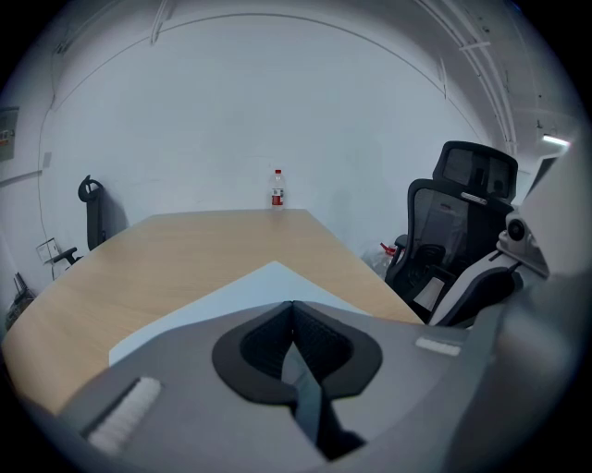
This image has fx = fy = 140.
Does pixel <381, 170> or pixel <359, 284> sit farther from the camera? Pixel <381, 170>.
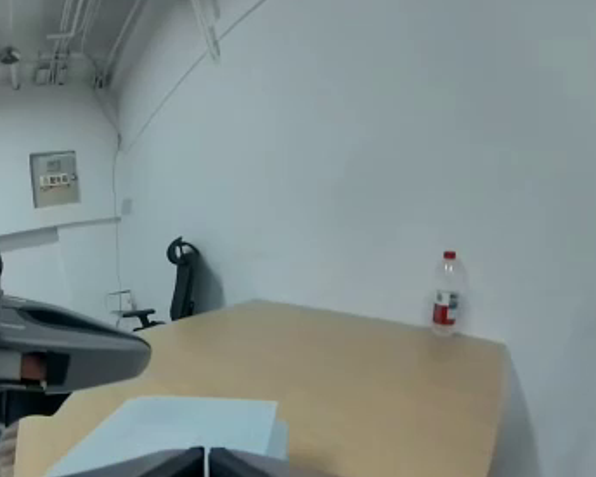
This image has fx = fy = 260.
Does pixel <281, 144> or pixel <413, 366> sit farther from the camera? Pixel <281, 144>.
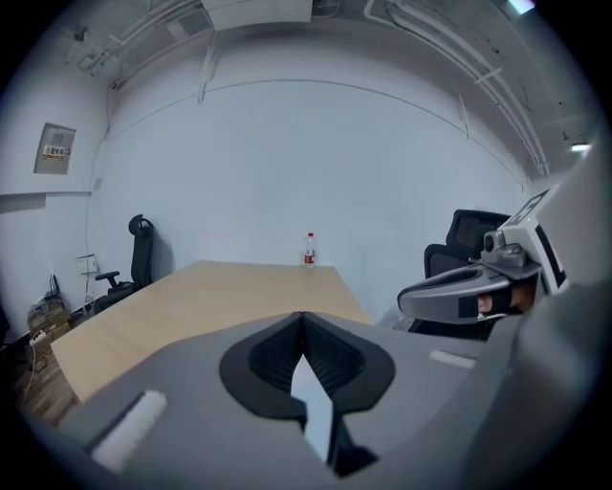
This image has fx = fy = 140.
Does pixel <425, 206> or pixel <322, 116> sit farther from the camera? Pixel <425, 206>.
